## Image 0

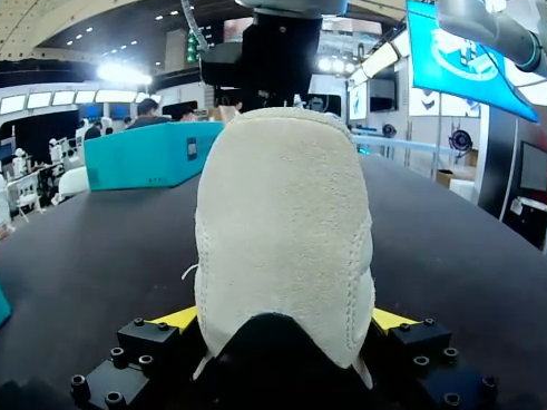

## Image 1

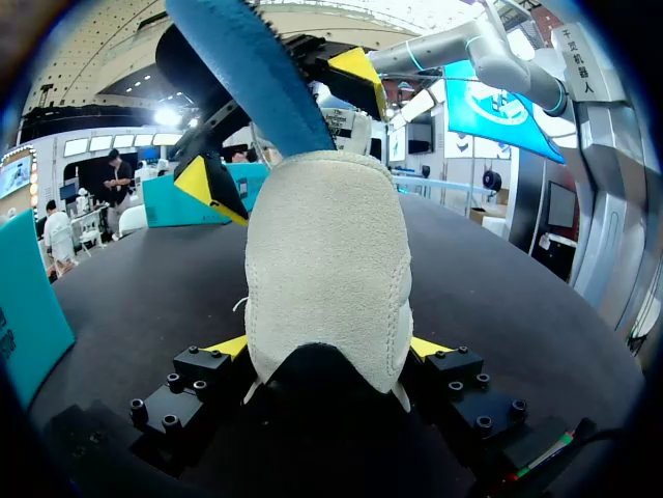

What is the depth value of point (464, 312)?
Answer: around 17.5 cm
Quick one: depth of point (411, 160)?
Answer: around 528.0 cm
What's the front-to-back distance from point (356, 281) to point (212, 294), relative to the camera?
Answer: around 13.9 cm
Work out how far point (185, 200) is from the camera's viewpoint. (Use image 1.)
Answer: around 44.5 cm
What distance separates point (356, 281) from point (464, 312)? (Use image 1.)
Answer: around 16.9 cm
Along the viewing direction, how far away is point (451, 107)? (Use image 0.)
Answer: around 267.4 cm
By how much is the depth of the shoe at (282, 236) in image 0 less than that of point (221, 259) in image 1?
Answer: 21.6 cm
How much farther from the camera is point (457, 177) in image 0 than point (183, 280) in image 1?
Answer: 134.4 cm
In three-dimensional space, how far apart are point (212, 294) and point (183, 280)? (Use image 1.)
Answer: around 6.1 cm
